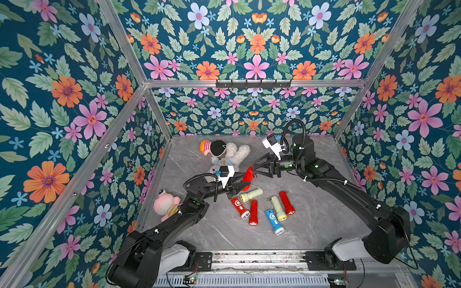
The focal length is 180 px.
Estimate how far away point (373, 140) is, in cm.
93.3
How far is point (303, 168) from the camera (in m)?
0.586
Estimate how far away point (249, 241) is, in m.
0.810
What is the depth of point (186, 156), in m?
1.123
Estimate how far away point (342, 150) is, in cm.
121.0
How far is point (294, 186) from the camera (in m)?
0.989
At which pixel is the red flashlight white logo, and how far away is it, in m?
(245, 214), 0.844 m
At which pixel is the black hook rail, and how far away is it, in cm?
(231, 85), 93.5 cm
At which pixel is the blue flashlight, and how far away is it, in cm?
(279, 230), 79.5 cm
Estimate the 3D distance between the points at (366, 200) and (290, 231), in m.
0.462
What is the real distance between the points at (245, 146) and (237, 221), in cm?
40.2
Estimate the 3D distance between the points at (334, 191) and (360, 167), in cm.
66.6
